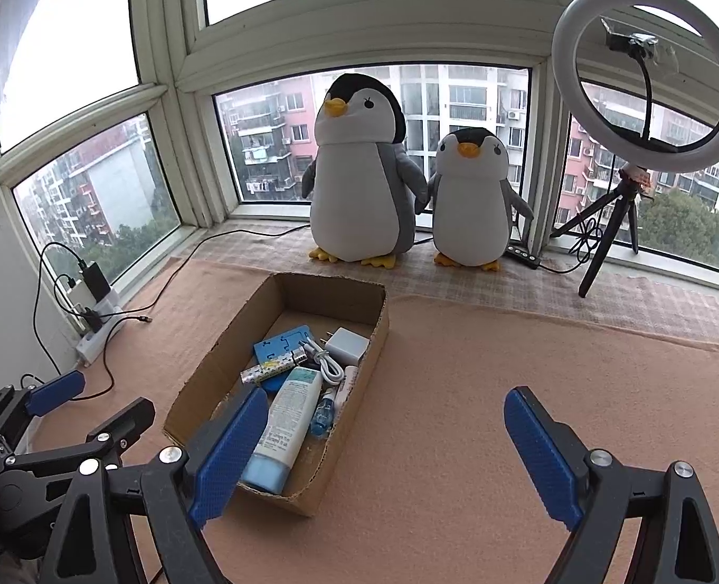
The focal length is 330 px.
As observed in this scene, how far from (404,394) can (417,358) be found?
52 mm

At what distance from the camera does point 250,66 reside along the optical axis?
1.500ft

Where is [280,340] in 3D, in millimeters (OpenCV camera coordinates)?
(-101, 61, 404)

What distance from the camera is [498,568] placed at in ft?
0.59

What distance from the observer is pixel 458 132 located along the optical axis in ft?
1.32

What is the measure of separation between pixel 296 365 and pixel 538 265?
398 millimetres

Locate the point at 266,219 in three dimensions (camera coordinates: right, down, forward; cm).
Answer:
(-21.3, -16.5, 71.0)

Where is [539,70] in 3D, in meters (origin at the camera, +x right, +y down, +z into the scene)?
(0.247, -0.318, 0.330)

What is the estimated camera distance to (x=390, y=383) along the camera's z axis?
35.1 cm

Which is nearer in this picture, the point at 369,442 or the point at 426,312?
the point at 369,442

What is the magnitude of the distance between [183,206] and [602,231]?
0.86 m

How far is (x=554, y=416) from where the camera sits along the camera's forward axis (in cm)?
28.2

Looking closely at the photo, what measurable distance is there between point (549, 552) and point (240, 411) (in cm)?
28.6

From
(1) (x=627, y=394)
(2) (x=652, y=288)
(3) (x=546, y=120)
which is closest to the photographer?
(1) (x=627, y=394)

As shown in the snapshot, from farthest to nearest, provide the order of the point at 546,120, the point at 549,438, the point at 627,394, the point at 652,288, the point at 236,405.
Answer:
1. the point at 652,288
2. the point at 546,120
3. the point at 627,394
4. the point at 236,405
5. the point at 549,438

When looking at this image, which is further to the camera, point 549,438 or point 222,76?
point 222,76

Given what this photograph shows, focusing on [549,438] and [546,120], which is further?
[546,120]

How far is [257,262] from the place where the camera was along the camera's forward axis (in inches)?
22.88

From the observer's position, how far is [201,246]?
66.8cm

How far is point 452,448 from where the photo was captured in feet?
0.92

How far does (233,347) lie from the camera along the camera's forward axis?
368 mm

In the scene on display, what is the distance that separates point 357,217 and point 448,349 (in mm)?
239

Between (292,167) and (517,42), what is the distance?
1.651 feet
